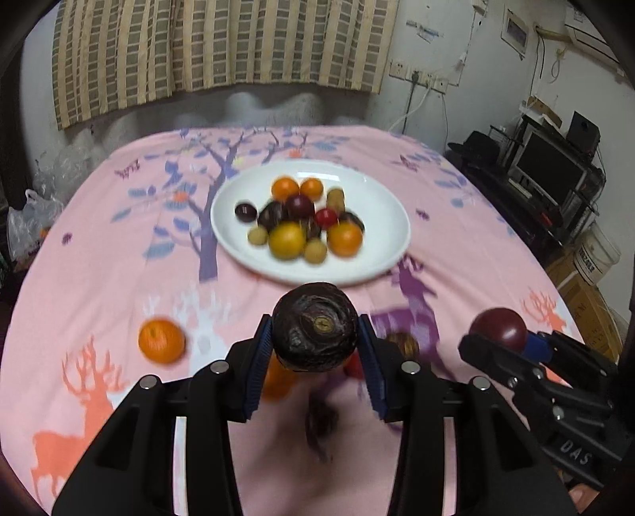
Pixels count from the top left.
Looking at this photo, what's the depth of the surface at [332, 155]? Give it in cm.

47.5

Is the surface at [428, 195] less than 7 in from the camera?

nope

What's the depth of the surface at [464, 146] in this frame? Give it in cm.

97.2

